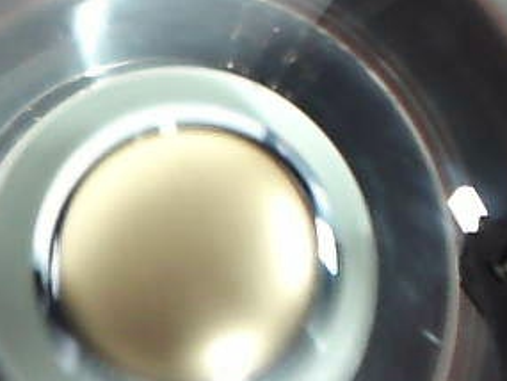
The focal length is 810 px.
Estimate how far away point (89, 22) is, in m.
0.248
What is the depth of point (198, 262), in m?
0.124
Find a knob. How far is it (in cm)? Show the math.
Pixel: (182, 259)
Edges: (70, 199), (307, 315)
Size in pixels = √((307 − 70)² + (315 − 199)²) = 264 px
Real size ≈ 4.1 cm
Depth = focal length × real size / size in pixels = 810 × 4.1 / 264 = 12.6 cm
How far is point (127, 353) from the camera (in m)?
0.123
